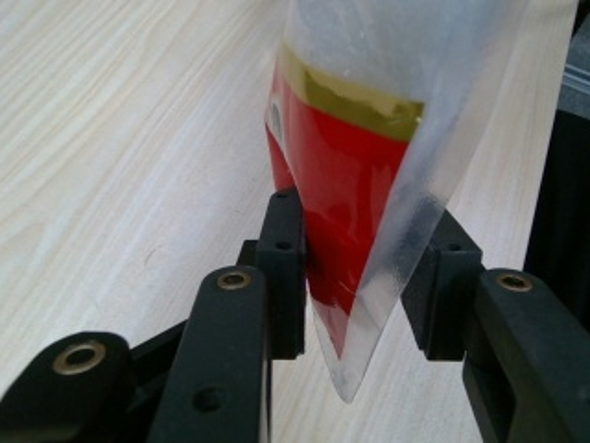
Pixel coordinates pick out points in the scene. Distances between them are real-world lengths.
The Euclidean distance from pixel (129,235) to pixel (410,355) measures 0.152 m.
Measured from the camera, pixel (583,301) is 0.271 m away.
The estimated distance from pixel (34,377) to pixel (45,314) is 0.159 m.
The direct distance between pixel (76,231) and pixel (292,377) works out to 0.131 m.
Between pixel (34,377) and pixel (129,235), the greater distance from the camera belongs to pixel (129,235).
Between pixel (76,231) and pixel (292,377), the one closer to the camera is pixel (292,377).
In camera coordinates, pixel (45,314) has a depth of 0.193 m.
